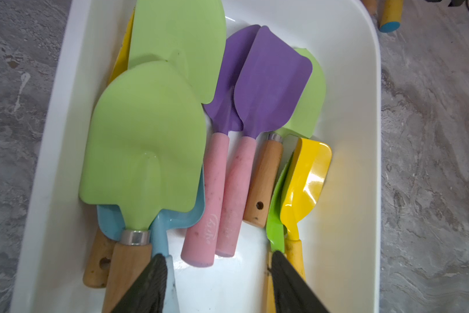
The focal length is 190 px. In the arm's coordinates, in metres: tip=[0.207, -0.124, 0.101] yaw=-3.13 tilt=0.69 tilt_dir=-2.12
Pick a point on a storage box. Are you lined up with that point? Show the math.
Storage box: at (376, 123)
Where the gripper would land if lowered vertically: (191, 232)
Offset right in the image: about 0.167 m
Offset up in the image: about 0.082 m
Image right, in the arm's axes = (cos(yaw), sin(yaw)) = (cos(-3.13), sin(-3.13)) = (-1.000, -0.012)
Image up, in the arm's axes = (-sin(yaw), cos(yaw)) = (0.012, -1.000)
Move = offset right * image right + offset up * image up = 0.167 * (-1.000, -0.012) + 0.082 * (0.012, -1.000) = (-0.166, -0.084) m
New position = tip + move = (0.207, -0.124) + (-0.166, -0.084) = (0.041, -0.208) m
Distance to move = sqrt((-0.166)^2 + (-0.084)^2) = 0.186 m
Lined up (within 0.02 m)? 0.186 >= 0.02, so no
